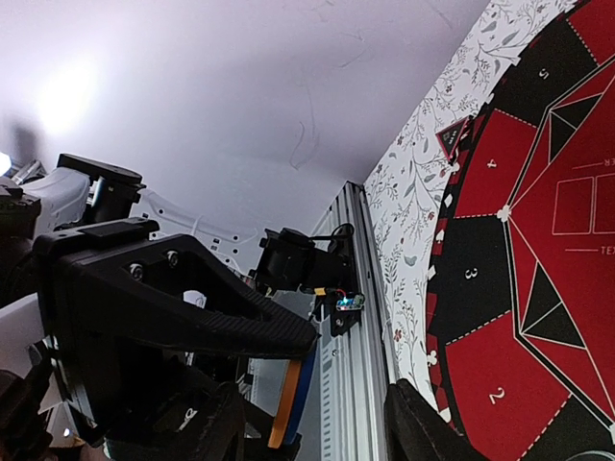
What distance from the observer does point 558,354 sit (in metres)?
0.168

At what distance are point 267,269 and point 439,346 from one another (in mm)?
259

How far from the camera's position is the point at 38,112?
54.0 cm

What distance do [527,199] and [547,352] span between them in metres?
0.132

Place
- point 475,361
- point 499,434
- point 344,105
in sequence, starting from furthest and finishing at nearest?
point 344,105 → point 475,361 → point 499,434

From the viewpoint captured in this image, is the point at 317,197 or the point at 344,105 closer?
the point at 344,105

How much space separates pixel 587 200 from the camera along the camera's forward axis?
182mm

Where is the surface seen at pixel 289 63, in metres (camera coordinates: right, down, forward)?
(-0.034, -0.283, 0.513)

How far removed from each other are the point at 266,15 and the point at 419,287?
468mm

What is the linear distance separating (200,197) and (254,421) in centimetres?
64.7

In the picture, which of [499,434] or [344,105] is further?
[344,105]

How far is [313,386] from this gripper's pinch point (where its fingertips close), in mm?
439

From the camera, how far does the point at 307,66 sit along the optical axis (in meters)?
0.516

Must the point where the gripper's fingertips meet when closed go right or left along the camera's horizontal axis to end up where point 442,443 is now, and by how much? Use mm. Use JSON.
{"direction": "right", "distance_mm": 28}

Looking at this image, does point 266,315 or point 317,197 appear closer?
point 266,315

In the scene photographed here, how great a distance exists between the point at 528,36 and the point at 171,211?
20.01 inches

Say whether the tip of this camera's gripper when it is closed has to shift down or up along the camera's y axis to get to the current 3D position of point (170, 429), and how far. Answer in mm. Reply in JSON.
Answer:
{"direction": "down", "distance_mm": 35}

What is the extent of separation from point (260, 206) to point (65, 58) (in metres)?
0.545

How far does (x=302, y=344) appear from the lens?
9.5cm

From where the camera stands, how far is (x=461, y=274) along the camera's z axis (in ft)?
0.957

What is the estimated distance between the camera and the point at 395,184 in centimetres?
48.0

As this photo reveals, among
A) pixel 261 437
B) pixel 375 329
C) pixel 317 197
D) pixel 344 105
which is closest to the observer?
pixel 261 437

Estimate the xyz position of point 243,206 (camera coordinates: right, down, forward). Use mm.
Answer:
(-148, -49, 728)

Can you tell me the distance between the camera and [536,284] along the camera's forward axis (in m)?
0.208

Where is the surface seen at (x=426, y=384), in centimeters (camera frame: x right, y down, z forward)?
(11.4, 15.1, 28.0)

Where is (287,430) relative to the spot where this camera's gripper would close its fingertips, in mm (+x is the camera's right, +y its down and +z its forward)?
(-9, 20, 9)

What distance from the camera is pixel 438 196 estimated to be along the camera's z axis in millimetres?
371
